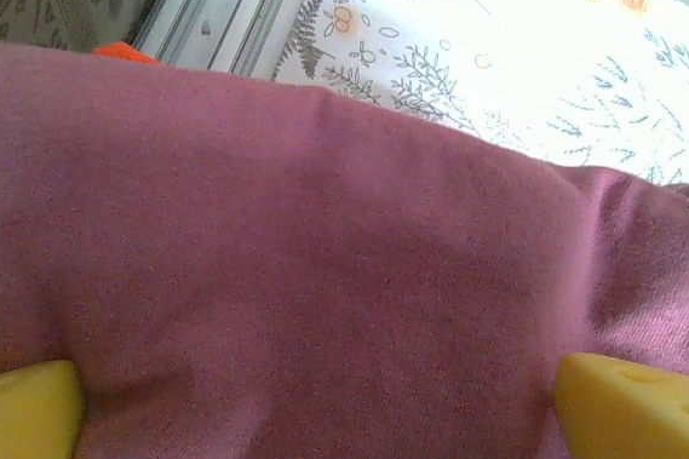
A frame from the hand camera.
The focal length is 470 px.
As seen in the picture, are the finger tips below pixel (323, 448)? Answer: no
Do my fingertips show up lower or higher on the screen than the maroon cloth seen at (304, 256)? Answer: lower
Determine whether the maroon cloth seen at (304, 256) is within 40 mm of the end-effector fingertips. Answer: yes
